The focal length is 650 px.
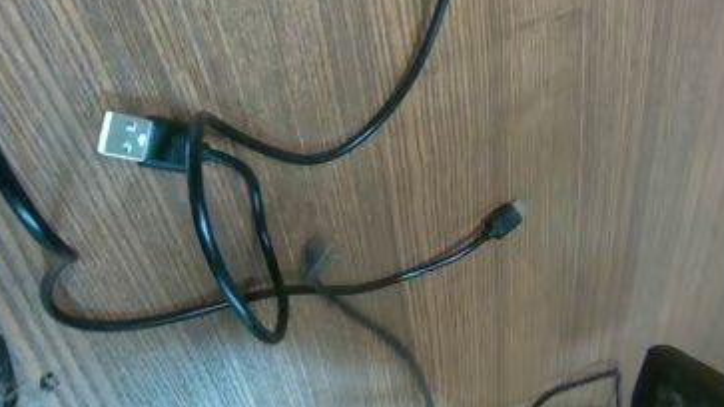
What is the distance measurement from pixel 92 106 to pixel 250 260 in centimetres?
8.3

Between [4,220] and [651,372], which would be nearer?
[651,372]

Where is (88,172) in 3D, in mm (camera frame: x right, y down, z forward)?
(-79, -9, 183)

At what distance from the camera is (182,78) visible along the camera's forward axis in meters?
0.184

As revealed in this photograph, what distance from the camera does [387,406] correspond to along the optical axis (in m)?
0.333

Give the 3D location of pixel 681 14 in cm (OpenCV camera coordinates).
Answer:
(15.1, -8.9, 30.4)

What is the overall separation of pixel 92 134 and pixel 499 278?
0.217 metres

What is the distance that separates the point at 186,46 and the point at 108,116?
1.15 inches

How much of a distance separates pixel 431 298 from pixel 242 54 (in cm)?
16.1

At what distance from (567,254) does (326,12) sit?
216 millimetres

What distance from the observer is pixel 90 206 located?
0.189 metres

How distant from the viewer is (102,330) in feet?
0.701

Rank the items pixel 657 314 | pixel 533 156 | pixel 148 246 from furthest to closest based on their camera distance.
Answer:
pixel 657 314 > pixel 533 156 > pixel 148 246

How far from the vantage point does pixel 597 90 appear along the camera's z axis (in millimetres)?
298

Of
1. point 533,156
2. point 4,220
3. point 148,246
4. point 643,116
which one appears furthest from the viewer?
point 643,116

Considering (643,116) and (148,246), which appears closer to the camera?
(148,246)

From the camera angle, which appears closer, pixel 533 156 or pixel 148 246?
pixel 148 246

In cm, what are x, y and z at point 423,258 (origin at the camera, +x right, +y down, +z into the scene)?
(2.7, 2.3, 28.9)

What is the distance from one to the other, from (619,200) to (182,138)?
0.838 feet

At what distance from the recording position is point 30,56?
6.22 inches

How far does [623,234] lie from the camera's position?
0.380m

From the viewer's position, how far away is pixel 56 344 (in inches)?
8.14

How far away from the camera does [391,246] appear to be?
0.273 m
